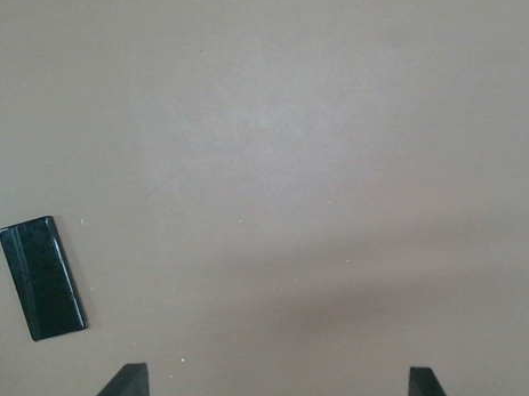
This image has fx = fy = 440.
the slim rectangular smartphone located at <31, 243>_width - 7.7 cm
